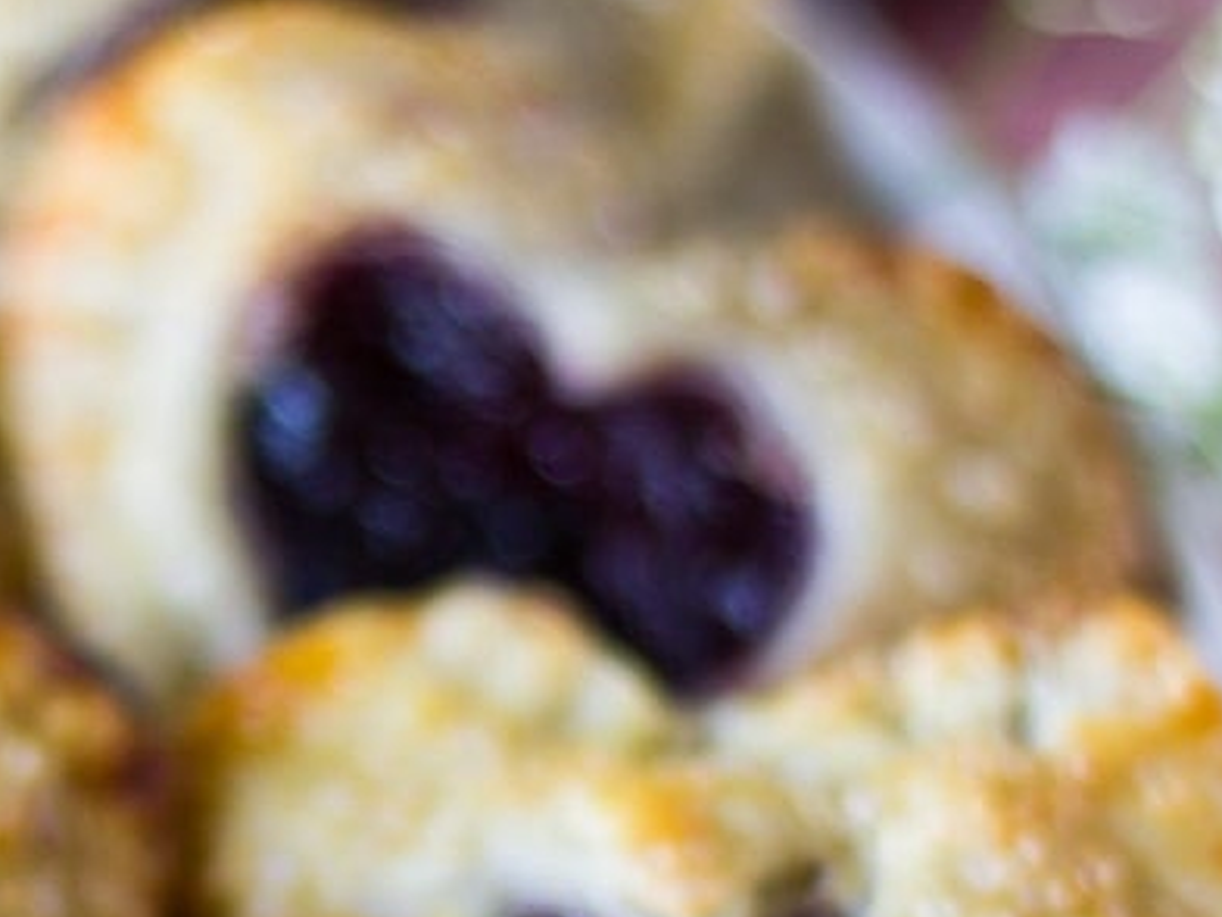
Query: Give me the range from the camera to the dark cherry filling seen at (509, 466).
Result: 0.323 metres.
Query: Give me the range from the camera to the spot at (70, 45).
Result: 0.342 metres.
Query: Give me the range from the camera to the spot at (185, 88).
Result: 0.328 metres.
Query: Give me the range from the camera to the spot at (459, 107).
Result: 0.328 metres.
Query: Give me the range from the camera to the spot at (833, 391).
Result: 0.320 metres.
